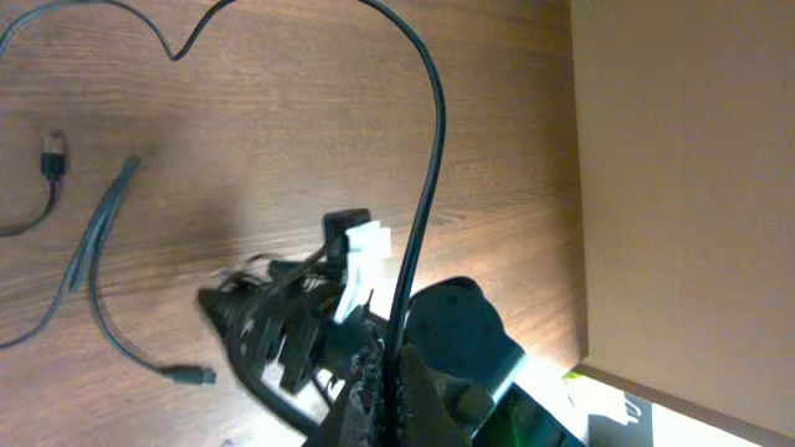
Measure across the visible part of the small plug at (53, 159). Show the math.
Actual size ≈ 3.9 cm
Endpoints: (53, 133), (53, 180)
Size in pixels = 180 - 133 = 47 px
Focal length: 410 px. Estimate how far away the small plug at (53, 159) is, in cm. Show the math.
Depth = focal length · actual size / size in pixels = 410 · 3.9 / 47 = 34.0 cm
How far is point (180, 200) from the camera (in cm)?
38.7
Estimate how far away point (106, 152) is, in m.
0.349
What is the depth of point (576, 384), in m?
0.885
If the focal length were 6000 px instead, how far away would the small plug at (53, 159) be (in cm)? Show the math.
Depth = focal length · actual size / size in pixels = 6000 · 3.9 / 47 = 497.9 cm
